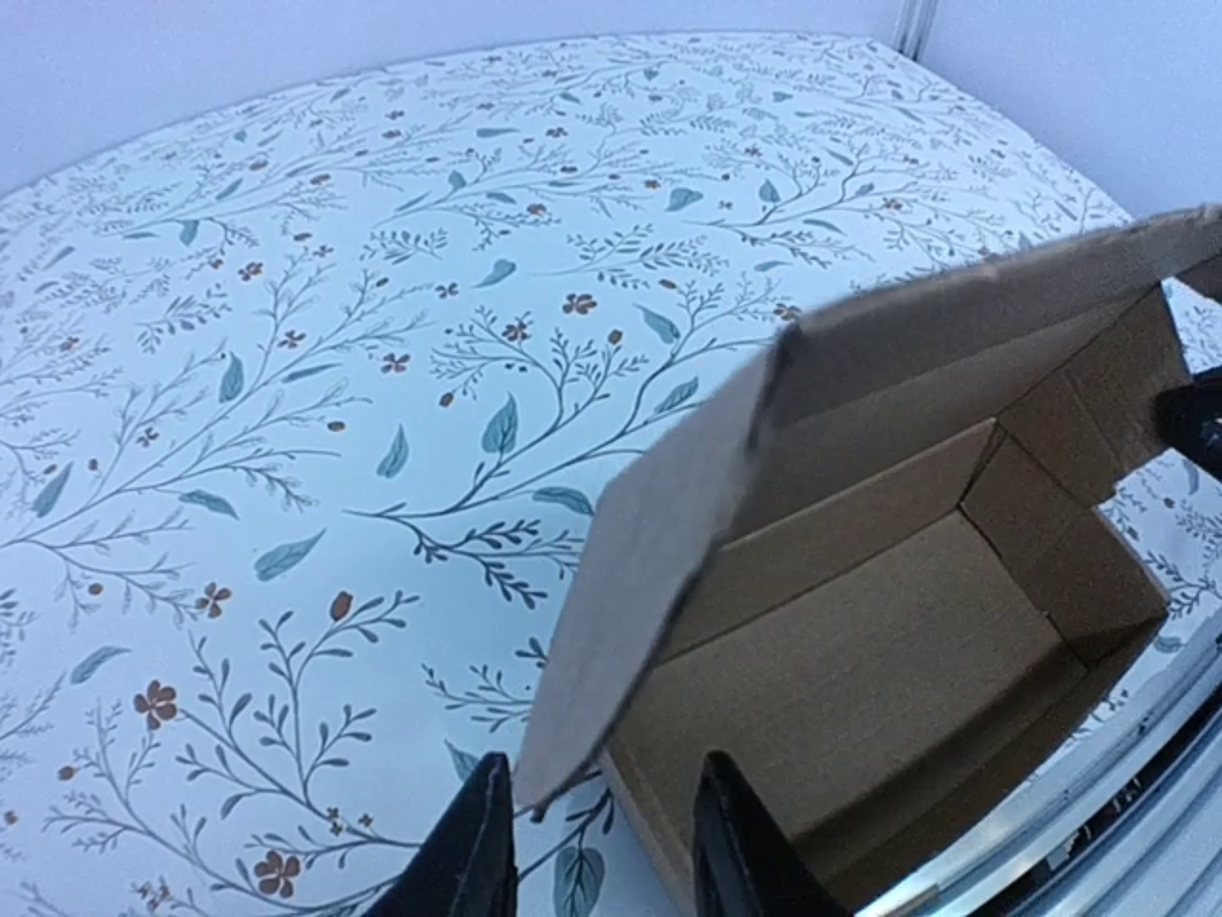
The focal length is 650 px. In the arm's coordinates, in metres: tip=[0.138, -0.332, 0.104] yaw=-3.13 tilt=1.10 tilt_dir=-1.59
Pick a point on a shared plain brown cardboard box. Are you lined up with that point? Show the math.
Shared plain brown cardboard box: pixel (860, 583)
Going straight down, the gripper lands at: (586, 833)
Offset right in the picture: about 0.097 m
Offset up in the picture: about 0.083 m
Picture right, in the arm's axes = (cos(yaw), sin(yaw)) = (cos(-3.13), sin(-3.13)) = (-1.000, -0.012)
Picture up, in the arm's axes = (-sin(yaw), cos(yaw)) = (0.012, -1.000)
Move = offset right * picture right + offset up * picture up = 0.097 * (-1.000, -0.012) + 0.083 * (0.012, -1.000) = (-0.096, -0.084) m
Target = tip + move = (0.138, -0.332) + (-0.096, -0.084) = (0.042, -0.416) m
Length of the move = sqrt((-0.096)^2 + (-0.084)^2) = 0.128 m
Lined up (within 0.02 m)? 0.128 >= 0.02, so no
